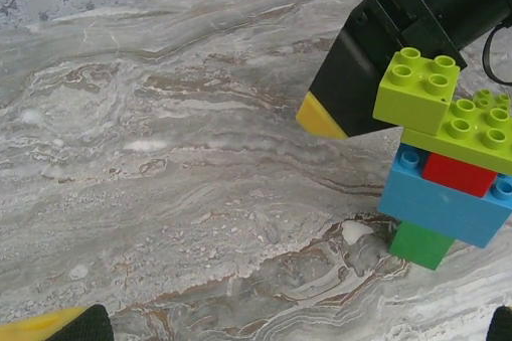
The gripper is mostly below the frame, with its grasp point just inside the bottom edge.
How far back from the lens is the blue block at (449, 202)? No need to be exact. Reply in plain English.
Roughly 20 centimetres.
Which way is the blue block at (449, 202) from the fingertips, left or right, and how far? No need to be exact. Reply in plain English.
8 centimetres right to line up with the blue block at (449, 202).
